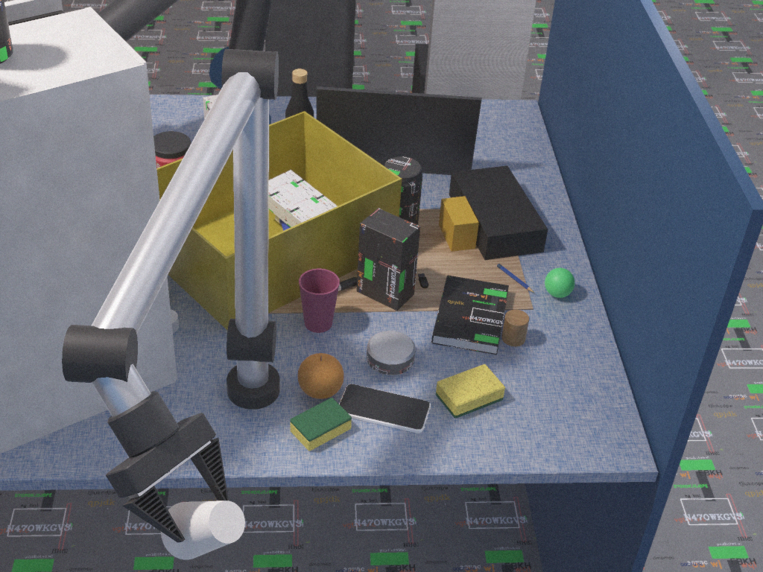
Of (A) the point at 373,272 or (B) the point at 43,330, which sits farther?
(A) the point at 373,272

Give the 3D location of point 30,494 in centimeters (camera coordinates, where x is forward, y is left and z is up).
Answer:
(270.3, 87.0, -51.7)

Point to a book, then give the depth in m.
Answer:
[470,315], 1.994 m

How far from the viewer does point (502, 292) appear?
6.722ft

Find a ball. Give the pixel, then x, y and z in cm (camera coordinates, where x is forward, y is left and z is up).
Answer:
[559, 282], at (204.3, -33.5, 0.6)

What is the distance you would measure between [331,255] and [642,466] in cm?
68.0

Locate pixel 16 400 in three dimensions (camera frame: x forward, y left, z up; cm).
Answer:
(167.5, 56.2, -17.6)

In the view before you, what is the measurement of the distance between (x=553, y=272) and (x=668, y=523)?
39.53 inches

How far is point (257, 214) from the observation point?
1.635 metres

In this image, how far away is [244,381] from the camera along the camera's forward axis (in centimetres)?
180.2

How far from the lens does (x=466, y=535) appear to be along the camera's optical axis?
8.776ft

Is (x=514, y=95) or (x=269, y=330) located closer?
(x=269, y=330)

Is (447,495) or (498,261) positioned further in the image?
(447,495)

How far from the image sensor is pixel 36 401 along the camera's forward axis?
1700mm

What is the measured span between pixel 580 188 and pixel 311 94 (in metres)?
1.618

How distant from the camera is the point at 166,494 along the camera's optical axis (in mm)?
2725

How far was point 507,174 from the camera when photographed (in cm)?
228.2

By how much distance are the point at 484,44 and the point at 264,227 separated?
169.0 cm

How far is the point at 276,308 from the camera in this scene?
2.009 m
